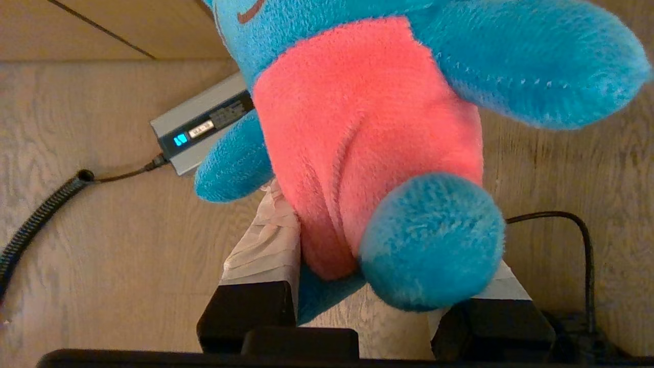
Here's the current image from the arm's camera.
How far back from the lens is pixel [25, 42]? Roughly is fine.
It's about 48 cm away.
Can you tell me whether pixel [101, 20] or pixel [178, 280] is closer to the camera?
Pixel [101, 20] sits closer.
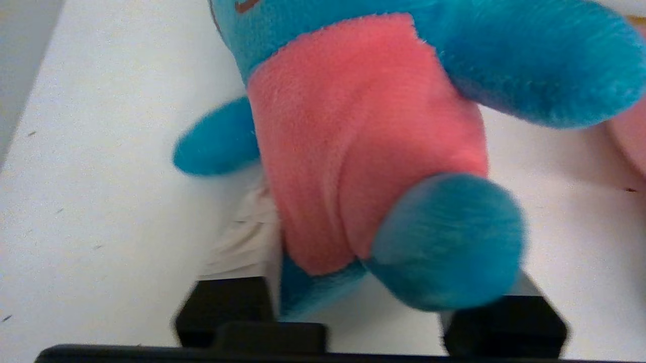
How far back from the lens is pixel [602, 261]? Roughly is fine.
It's about 16 cm away.
